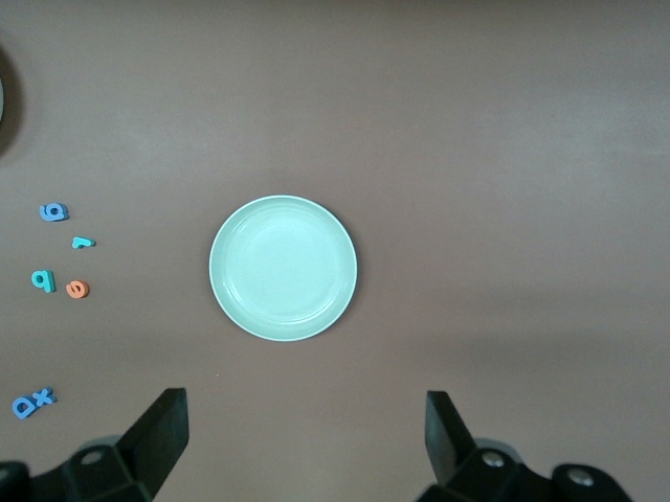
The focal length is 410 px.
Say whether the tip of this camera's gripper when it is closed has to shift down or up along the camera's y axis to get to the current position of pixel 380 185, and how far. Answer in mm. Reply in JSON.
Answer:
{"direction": "up", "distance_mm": 151}

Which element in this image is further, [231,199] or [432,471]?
[432,471]

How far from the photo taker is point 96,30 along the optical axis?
21.08 inches

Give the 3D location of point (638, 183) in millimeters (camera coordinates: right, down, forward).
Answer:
(406, -94, 542)

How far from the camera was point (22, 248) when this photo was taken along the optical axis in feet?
1.892

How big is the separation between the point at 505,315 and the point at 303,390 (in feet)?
1.018

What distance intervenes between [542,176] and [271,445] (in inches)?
21.59

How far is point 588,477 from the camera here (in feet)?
0.309

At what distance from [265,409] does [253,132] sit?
400 millimetres

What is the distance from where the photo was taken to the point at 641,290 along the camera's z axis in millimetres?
561

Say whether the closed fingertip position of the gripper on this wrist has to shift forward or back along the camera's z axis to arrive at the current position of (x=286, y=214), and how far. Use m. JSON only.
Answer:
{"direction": "forward", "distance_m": 0.390}

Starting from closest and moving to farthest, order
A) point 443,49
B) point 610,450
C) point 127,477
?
point 127,477, point 443,49, point 610,450

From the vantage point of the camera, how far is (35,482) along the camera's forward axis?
0.339ft

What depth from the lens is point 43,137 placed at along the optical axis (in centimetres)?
55.5

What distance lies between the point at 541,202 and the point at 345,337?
0.329m

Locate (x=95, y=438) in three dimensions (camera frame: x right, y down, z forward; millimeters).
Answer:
(-370, 285, 614)

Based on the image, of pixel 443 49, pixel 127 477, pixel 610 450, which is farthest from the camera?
pixel 610 450

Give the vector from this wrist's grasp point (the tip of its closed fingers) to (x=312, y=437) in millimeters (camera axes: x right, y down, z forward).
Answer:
(-27, 217, 440)

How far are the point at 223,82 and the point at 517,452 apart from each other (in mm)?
675

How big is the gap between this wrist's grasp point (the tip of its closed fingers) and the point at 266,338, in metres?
0.412

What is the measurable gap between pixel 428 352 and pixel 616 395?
11.03 inches

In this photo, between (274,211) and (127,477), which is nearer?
(127,477)

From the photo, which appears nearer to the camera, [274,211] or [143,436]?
[143,436]

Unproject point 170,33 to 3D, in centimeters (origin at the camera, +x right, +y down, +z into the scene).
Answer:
(-22.3, -29.1, 53.4)

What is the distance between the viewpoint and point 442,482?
0.420ft

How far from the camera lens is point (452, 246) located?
1.838 feet

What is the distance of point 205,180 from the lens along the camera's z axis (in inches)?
21.96
